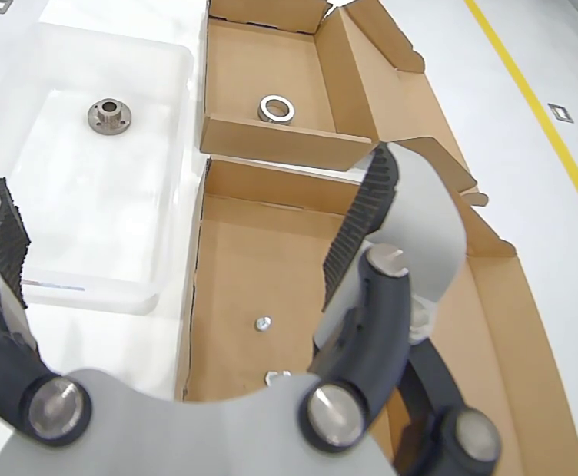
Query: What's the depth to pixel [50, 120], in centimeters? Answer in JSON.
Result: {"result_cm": 39.1}
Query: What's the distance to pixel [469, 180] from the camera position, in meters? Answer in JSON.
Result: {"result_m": 0.578}
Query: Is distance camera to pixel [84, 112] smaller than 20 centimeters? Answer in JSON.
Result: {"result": false}
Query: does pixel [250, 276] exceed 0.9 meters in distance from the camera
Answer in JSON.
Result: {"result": false}
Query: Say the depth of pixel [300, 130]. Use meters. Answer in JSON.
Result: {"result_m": 0.441}
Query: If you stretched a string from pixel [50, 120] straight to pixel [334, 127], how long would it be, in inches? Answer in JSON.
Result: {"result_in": 15.7}
